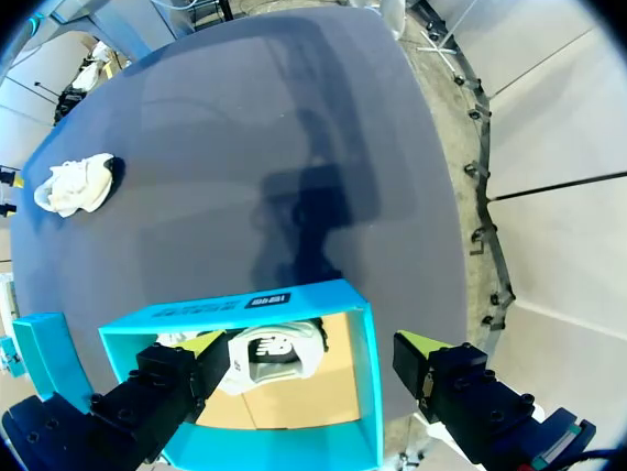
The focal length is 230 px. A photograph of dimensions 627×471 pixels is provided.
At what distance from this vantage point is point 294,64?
36.6 centimetres

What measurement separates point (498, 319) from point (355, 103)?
1.681 metres

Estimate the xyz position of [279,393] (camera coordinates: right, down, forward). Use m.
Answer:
(-0.060, 0.282, 0.345)

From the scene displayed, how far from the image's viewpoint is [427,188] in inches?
14.49

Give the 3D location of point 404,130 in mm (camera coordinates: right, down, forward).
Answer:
(164, -192, 370)

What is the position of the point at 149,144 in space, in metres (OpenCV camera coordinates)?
(-0.326, -0.186, 0.353)

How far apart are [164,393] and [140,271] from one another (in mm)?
411

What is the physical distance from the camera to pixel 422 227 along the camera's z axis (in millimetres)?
366

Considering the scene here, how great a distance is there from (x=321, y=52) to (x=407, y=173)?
306 millimetres

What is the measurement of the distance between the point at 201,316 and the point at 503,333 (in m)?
1.879

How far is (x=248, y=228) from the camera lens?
0.356 metres

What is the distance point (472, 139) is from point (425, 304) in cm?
143.7

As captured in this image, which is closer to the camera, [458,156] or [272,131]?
[272,131]

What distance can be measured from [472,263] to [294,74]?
1376mm

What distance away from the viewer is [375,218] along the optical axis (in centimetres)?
36.3

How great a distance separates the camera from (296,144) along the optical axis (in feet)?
1.188

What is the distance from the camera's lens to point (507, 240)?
0.995m

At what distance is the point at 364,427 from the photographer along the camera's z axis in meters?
0.306

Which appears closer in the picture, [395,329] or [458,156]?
[395,329]

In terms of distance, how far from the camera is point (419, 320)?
1.184 ft
